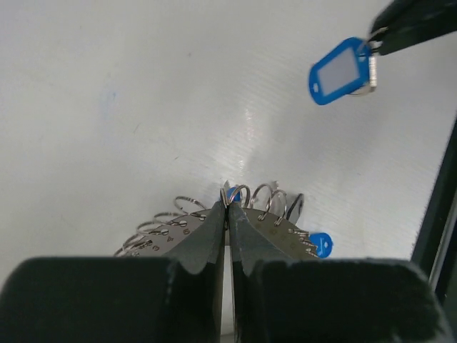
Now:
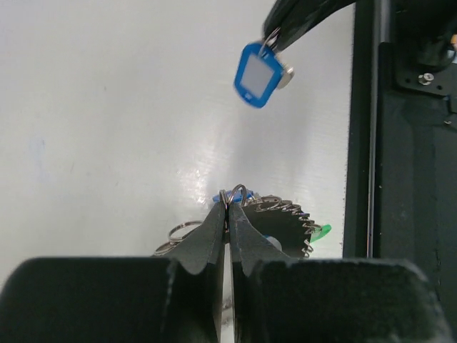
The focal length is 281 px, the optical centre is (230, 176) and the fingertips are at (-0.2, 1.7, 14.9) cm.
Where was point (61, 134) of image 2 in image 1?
[132, 90]
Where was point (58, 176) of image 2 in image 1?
[119, 133]
